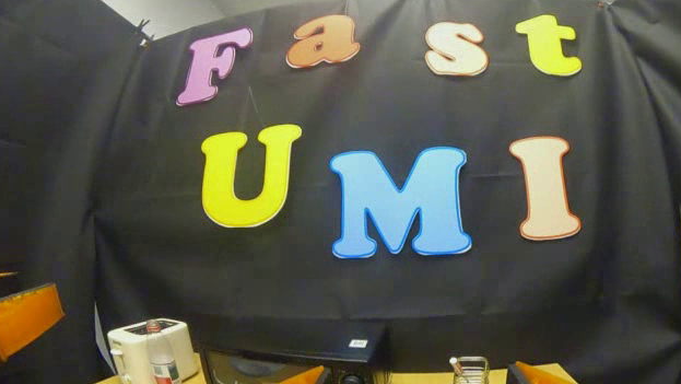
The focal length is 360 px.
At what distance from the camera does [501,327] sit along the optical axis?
73.8cm

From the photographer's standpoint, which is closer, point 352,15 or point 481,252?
point 481,252

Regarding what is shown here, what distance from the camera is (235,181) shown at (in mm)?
1000

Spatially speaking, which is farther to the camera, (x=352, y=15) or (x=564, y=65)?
(x=352, y=15)

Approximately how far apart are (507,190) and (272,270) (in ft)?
2.184

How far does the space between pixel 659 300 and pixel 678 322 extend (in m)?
0.112

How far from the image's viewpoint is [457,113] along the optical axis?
89.3 cm

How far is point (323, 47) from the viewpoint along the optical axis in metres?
1.051

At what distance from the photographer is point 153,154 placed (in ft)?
3.577

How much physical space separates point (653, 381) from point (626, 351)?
15.9 centimetres

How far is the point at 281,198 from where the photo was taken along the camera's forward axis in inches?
37.45

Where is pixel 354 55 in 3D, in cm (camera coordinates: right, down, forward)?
(2.5, -48.2, 101.4)

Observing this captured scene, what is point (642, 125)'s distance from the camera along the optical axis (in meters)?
0.734

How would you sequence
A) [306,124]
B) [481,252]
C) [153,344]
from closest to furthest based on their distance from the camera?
[153,344], [481,252], [306,124]

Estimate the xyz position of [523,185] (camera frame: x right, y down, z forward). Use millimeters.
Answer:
(463, -27, 806)

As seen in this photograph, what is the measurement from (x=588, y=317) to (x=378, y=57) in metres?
1.040

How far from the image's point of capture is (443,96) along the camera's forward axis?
0.915 meters

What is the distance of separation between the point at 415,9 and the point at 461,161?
0.655m

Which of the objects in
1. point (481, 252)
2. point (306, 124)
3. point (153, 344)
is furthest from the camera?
point (306, 124)

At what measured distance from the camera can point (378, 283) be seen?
0.840 metres

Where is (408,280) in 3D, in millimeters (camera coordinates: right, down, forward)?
(164, 248, 824)

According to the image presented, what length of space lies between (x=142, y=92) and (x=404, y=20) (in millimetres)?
1022
